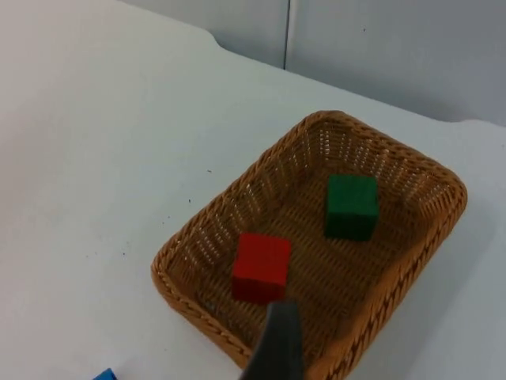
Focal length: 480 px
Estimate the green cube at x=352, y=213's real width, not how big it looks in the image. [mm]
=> 50 mm
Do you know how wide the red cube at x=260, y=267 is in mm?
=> 49 mm
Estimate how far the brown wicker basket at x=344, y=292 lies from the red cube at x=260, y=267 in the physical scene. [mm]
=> 98 mm
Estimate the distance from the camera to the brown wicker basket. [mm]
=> 480 mm
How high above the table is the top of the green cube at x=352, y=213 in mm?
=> 64 mm
